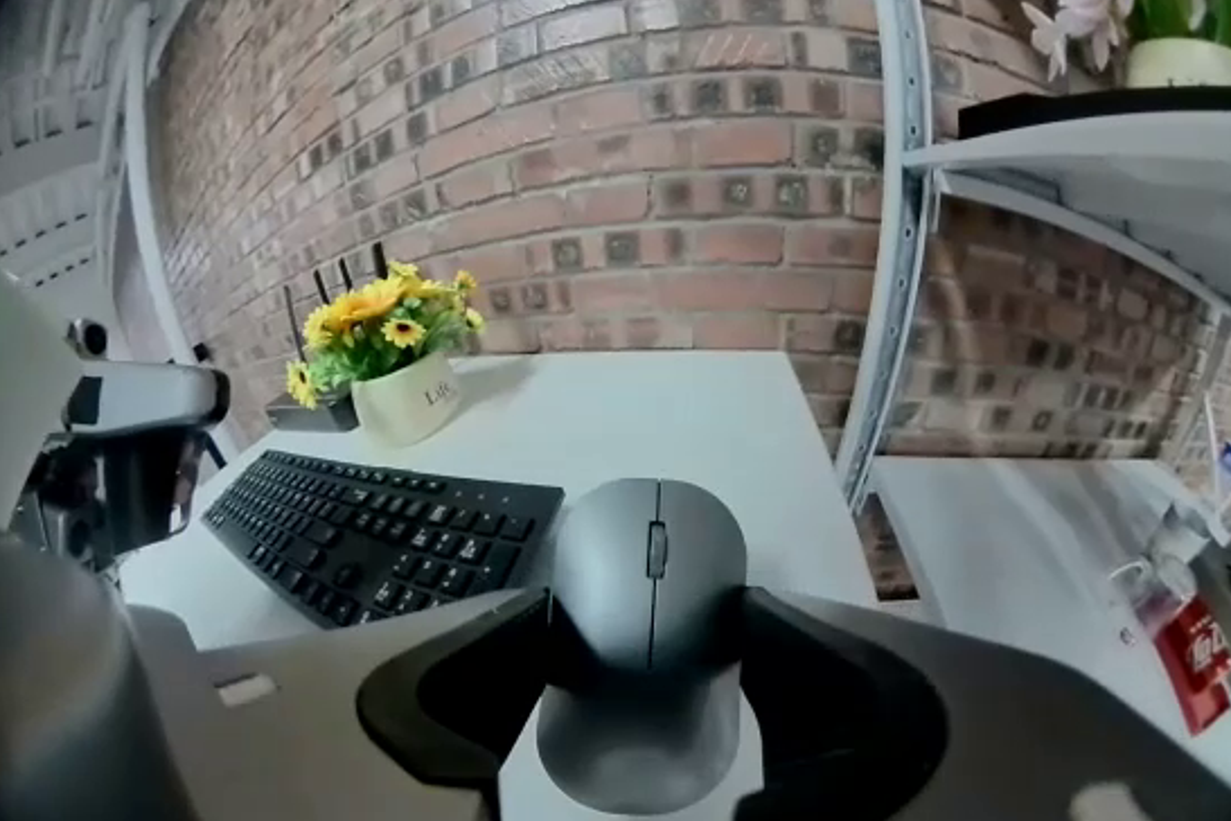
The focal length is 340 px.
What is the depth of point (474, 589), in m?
0.148
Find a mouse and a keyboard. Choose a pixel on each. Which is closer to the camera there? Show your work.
Mouse: pixel (650, 560), depth ≈ 9.1 cm
Keyboard: pixel (355, 542), depth ≈ 17.8 cm
Comparison: 9.1 < 17.8
Answer: mouse
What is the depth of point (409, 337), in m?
0.275
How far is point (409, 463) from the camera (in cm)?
30.0
